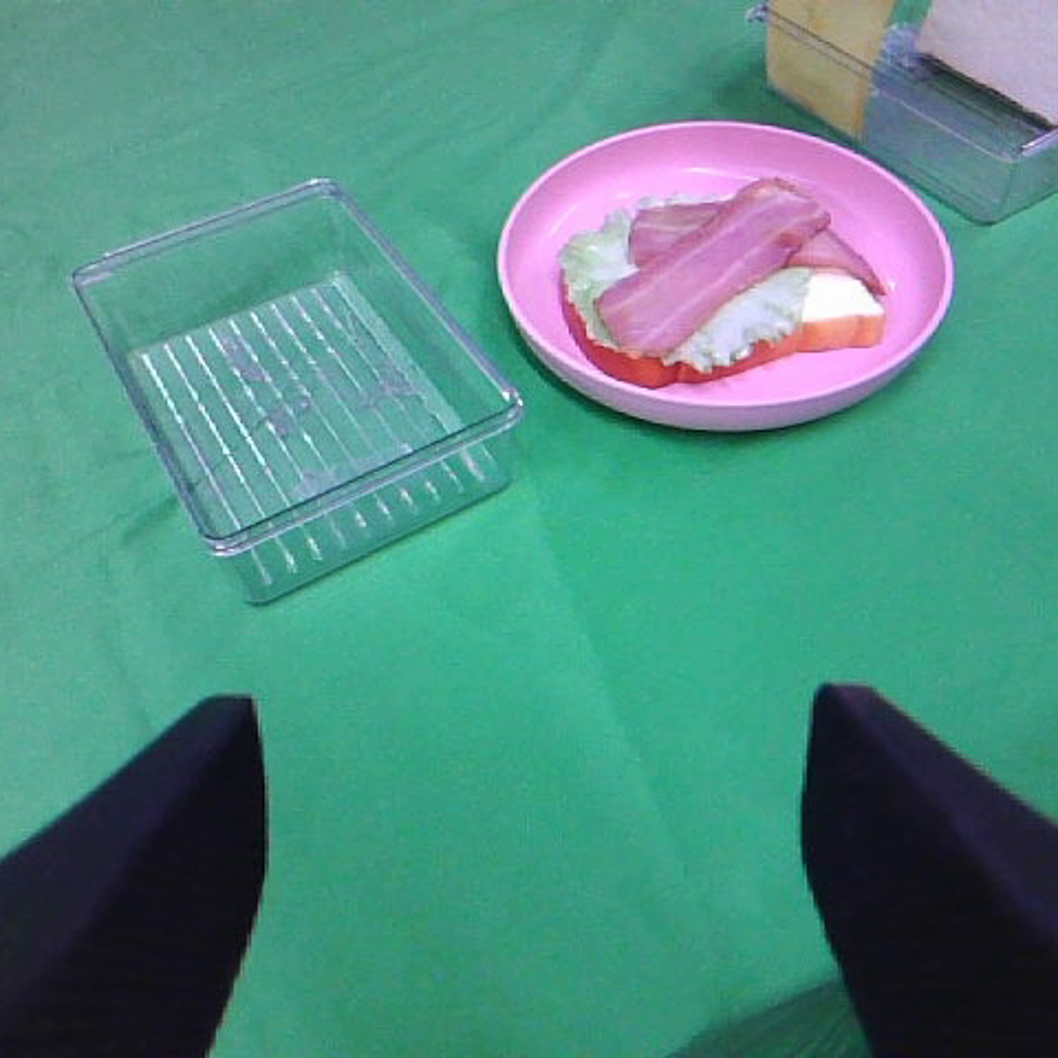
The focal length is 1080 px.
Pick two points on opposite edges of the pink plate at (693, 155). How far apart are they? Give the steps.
Real span ~ 20.8 cm
Edges: (499, 275), (953, 275)
Span in the image = 953 - 499 = 454 px
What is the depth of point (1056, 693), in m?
0.393
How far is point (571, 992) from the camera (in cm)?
33.4
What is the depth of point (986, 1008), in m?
0.080
